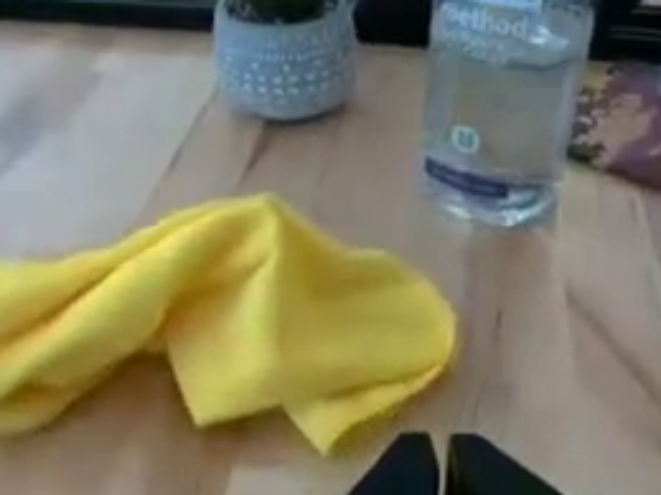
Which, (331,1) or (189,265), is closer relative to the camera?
(189,265)

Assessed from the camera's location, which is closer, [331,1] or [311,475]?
[311,475]

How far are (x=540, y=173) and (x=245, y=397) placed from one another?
0.205m

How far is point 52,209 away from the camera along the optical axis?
0.466 meters

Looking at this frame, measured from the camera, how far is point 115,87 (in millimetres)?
587

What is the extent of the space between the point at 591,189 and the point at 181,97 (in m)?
0.279

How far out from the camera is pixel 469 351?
1.202 feet

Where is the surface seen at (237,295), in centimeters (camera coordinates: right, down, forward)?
(-3.7, 2.0, 33.0)

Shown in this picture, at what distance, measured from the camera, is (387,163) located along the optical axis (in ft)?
1.641

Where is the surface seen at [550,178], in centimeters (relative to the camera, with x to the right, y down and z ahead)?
(11.7, -3.6, 43.7)

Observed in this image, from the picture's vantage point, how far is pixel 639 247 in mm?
429

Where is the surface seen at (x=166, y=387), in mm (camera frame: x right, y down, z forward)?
(-70, 60, 351)

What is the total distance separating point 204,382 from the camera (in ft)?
1.058

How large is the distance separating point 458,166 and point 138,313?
0.191 metres

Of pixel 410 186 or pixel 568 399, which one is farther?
pixel 410 186

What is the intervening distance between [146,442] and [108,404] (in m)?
0.029

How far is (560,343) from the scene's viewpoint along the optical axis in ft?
1.210

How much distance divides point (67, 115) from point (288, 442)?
0.323 m

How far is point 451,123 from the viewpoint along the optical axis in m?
0.424

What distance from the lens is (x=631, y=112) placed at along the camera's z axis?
540 mm

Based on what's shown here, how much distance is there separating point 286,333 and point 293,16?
0.853 feet
